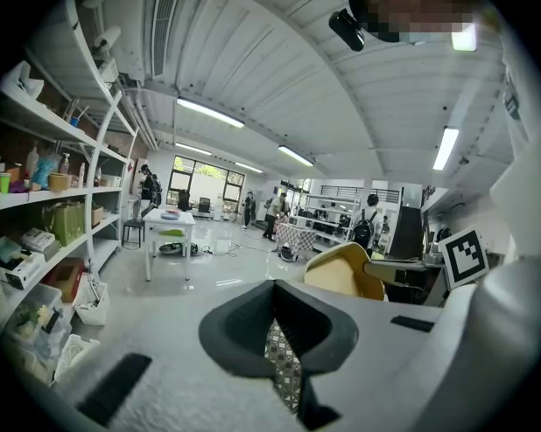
Question: Roughly how far is pixel column 260, row 248 from the white desk located at column 168, row 223 in the actual scene? In feet, please.
Answer: 8.0

Question: Roughly how far is pixel column 284, row 111 from pixel column 166, row 152 in the actual scene? In feet, please.
Answer: 16.5

Question: Roughly how far is pixel column 331, row 121 from pixel column 181, row 281 in the actual scene? In feet, please.
Answer: 11.5

